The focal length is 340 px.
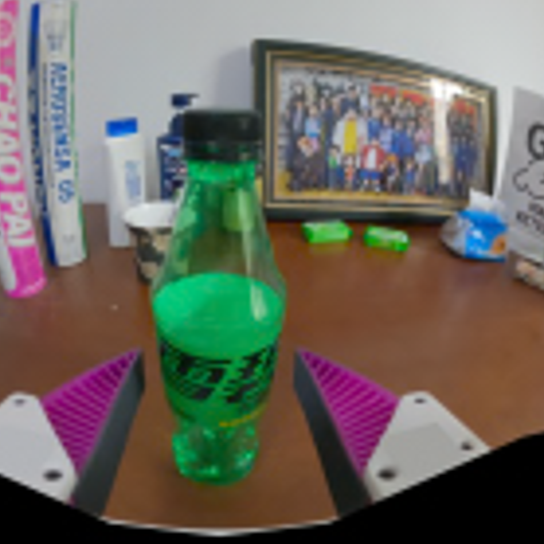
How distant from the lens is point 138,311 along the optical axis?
397 millimetres

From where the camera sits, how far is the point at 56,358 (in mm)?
302

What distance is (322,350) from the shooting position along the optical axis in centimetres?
37.3

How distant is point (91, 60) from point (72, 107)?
28.8 centimetres

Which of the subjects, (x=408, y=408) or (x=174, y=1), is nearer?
(x=408, y=408)

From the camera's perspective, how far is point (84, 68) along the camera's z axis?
1.777 feet

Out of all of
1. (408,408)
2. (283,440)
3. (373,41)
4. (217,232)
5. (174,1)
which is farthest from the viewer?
(373,41)

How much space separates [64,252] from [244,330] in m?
0.425

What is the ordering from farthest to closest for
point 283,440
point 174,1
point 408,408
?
point 174,1
point 283,440
point 408,408

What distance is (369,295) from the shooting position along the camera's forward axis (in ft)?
1.558

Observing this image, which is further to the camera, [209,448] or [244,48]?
[244,48]

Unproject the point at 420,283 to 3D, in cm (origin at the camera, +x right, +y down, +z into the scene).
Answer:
(23.8, 2.5, 50.9)

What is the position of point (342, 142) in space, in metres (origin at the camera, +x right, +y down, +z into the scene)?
(0.147, -0.251, 0.640)

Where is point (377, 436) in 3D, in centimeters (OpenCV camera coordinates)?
(3.4, 5.1, 9.4)

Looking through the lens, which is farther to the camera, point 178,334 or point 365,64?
point 365,64

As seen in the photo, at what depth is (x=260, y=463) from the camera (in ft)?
0.808

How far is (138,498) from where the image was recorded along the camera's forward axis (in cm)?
19.8

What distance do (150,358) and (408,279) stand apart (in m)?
0.396

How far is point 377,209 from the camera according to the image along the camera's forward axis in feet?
2.252

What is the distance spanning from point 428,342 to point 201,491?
0.306 meters

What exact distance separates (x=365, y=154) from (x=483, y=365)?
0.473 m

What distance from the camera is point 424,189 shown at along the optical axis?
2.292 feet

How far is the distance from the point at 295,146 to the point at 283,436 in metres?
0.524
